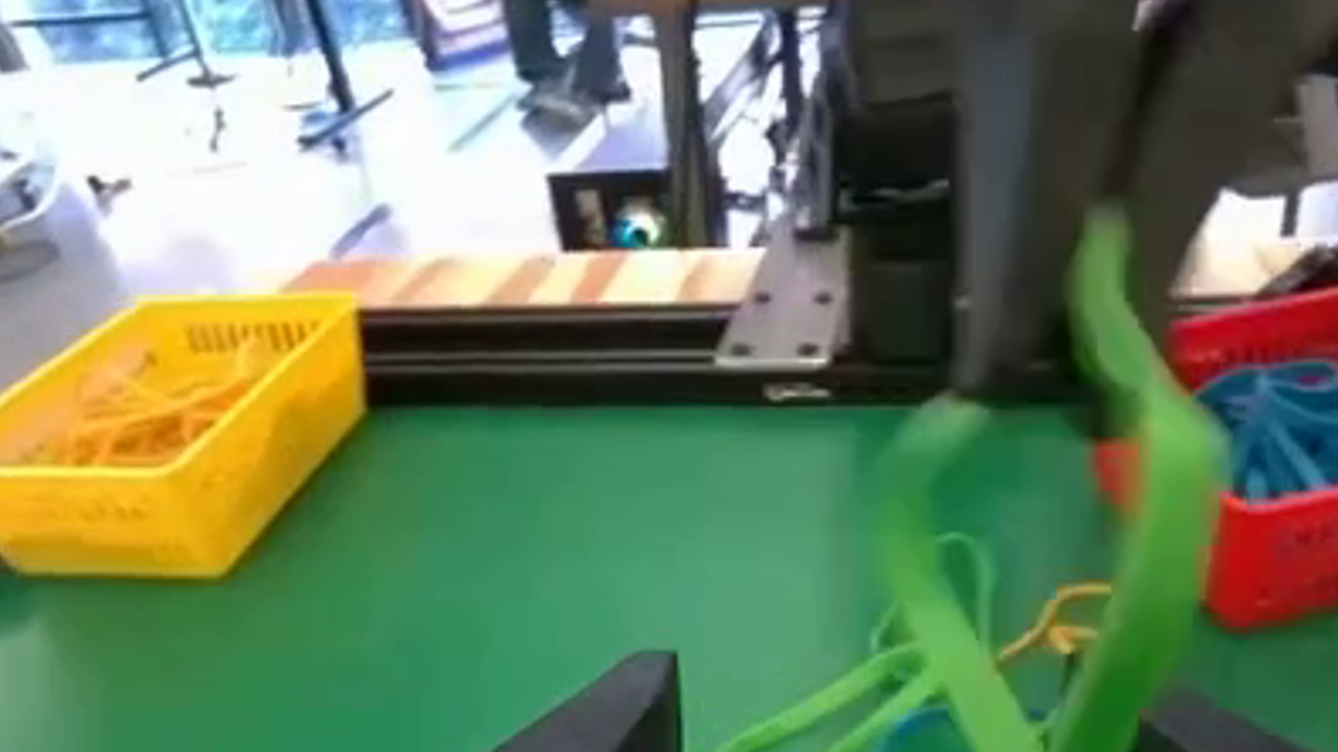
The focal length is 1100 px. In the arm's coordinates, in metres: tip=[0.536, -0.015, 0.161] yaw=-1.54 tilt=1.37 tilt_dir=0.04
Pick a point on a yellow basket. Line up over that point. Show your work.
Yellow basket: at (99, 519)
Spot straight below the gripper: below the picture
Gap right in the picture ≈ -0.260 m
Gap up in the picture ≈ 0.247 m
Picture right, in the arm's axes = (cos(yaw), sin(yaw)) = (cos(-1.54), sin(-1.54)) = (0.031, -1.000)
Picture up, in the arm's axes = (-sin(yaw), cos(yaw)) = (1.000, 0.031)
Move = gap right · picture right + gap up · picture up = -0.260 · (0.031, -1.000) + 0.247 · (1.000, 0.031) = (0.239, 0.268) m
New position = tip + move = (0.536, -0.015) + (0.239, 0.268) = (0.775, 0.253) m
Distance to move = √(0.239² + 0.268²) = 0.359 m
Lined up to begin with (within 0.02 m)? 0.359 ≥ 0.02, so no
